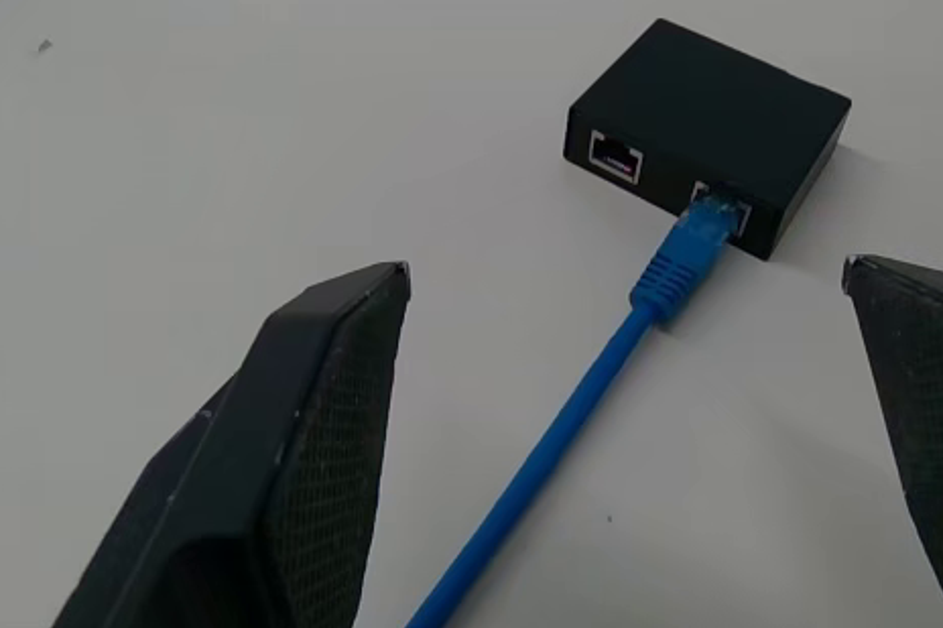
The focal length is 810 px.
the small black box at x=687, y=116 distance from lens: 179 mm
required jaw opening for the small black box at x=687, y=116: 53 mm
